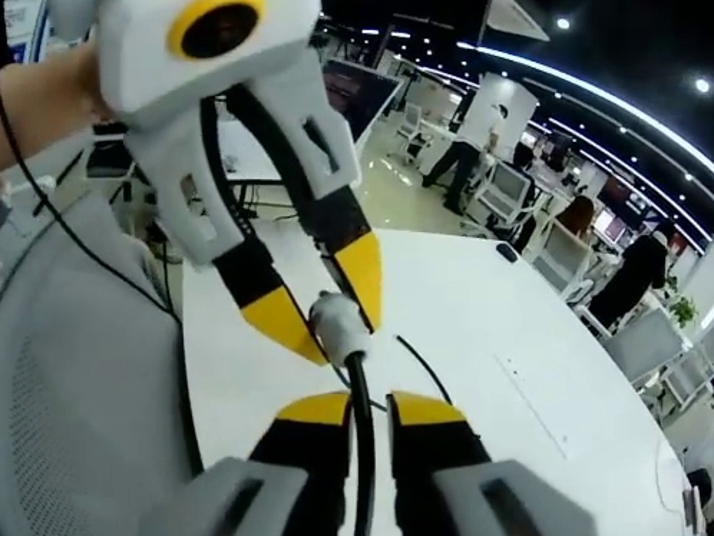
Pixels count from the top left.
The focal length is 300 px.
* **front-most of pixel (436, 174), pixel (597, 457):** Pixel (597, 457)
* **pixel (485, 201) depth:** 9.2 feet
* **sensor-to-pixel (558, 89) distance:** 12.3 feet
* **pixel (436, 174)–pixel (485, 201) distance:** 3.6 feet
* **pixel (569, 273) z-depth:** 6.0 feet
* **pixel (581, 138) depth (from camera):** 13.9 feet
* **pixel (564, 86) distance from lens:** 11.6 feet
